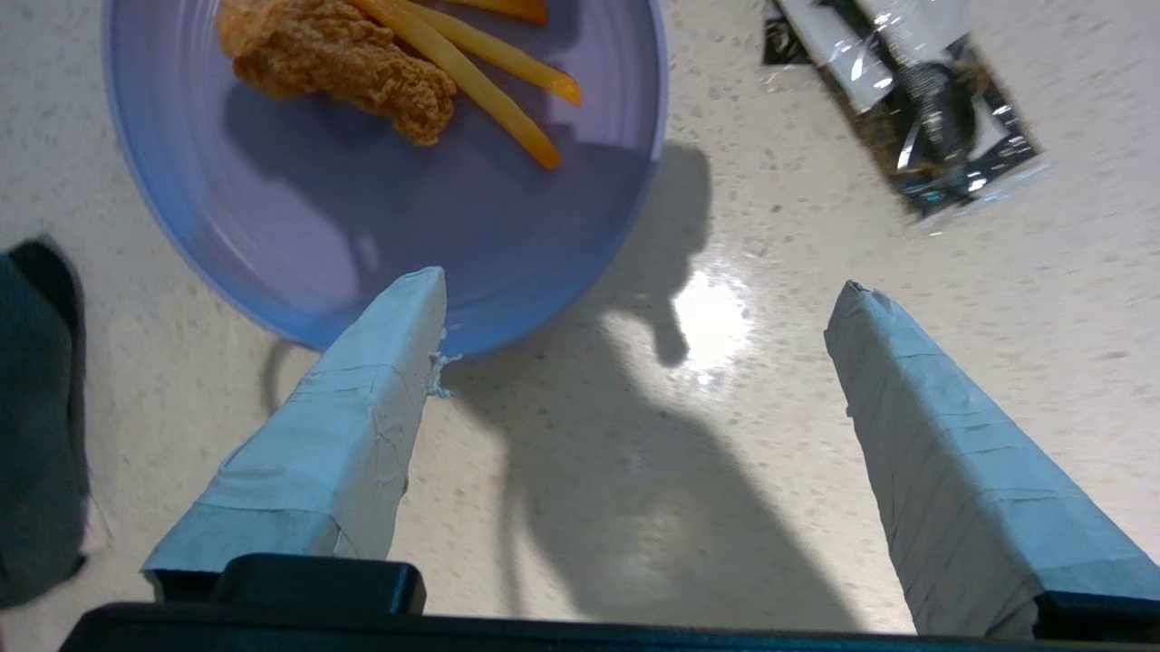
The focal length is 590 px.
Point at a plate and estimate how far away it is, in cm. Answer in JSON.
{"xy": [381, 208], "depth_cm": 23.2}
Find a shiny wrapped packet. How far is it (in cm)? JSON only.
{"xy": [915, 100], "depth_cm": 21.2}
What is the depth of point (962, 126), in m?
0.215
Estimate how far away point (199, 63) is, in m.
0.214
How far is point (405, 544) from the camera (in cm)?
26.4
